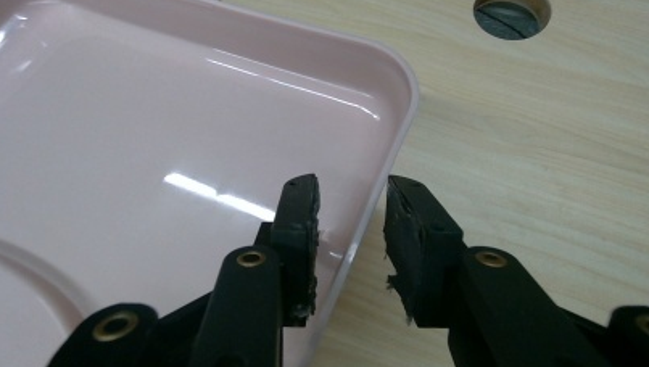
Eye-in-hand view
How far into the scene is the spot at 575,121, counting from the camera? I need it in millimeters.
210mm
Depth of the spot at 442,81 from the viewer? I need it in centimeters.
22.9cm
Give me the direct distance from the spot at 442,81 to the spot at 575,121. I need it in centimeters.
8.2cm
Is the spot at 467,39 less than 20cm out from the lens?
No
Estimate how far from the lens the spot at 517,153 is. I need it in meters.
0.208m
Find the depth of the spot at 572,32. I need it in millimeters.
228mm
